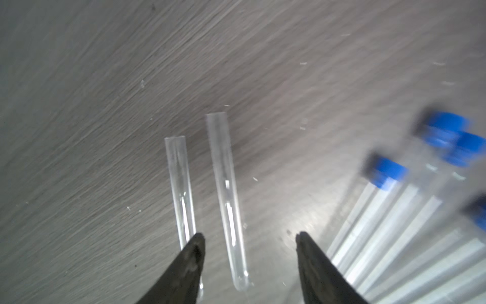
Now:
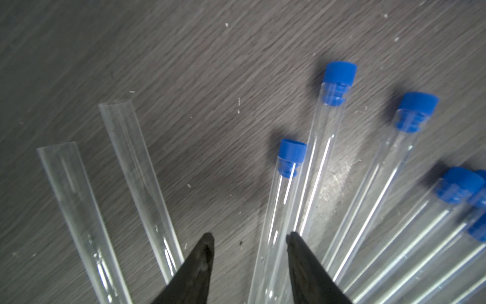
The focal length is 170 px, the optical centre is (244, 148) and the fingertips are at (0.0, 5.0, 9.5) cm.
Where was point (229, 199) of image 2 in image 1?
[285, 195]
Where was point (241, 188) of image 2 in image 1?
[296, 188]
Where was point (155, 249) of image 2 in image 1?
[224, 222]
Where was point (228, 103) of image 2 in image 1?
[297, 121]
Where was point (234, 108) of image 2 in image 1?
[300, 126]
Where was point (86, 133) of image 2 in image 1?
[191, 131]
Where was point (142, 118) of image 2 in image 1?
[230, 125]
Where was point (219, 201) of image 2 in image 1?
[277, 195]
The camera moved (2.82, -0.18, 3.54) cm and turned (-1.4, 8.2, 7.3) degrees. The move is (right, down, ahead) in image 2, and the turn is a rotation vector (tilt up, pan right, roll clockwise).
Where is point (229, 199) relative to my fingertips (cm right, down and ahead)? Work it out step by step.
Same point in image 1: (285, 195)
Lens distortion: small
Without the rotation = (285, 195) rotated by (1.4, -8.2, -7.3) degrees = (265, 186)
Shift in x = 265 − 229 = 36 px
Pixels from centre = 265 − 244 = 21 px
Depth = (focal length × move right − pixels from centre × move ahead) / shift = (170 × 2.82 − 21 × 3.54) / 36 = (479.4 − 74.34) / 36 = 405.06 / 36 = 11.3 cm
Right of the camera ≈ -1.0 cm
Down from the camera ≈ 3.1 cm
From the fingertips = (right, down, depth) − fingertips = (-1.0, 3.1, 11.3) − (0.0, 5.0, 9.5) = (-1.0, -1.9, 1.8) cm
Is that point where the fingertips would close? no
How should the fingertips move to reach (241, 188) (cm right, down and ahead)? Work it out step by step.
Same point in image 1: (296, 188)
Lens distortion: small
Without the rotation = (296, 188) rotated by (1.4, -8.2, -7.3) degrees = (274, 177)
Shift in x = 274 − 241 = 33 px
Pixels from centre = 274 − 244 = 30 px
Depth = (focal length × move right − pixels from centre × move ahead) / shift = (170 × 2.82 − 30 × 3.54) / 33 = (479.4 − 106.2) / 33 = 373.2 / 33 = 11.3 cm
Right of the camera ≈ -0.2 cm
Down from the camera ≈ 2.5 cm
From the fingertips = (right, down, depth) − fingertips = (-0.2, 2.5, 11.3) − (0.0, 5.0, 9.5) = (-0.2, -2.5, 1.8) cm
Is that point where the fingertips would close? no
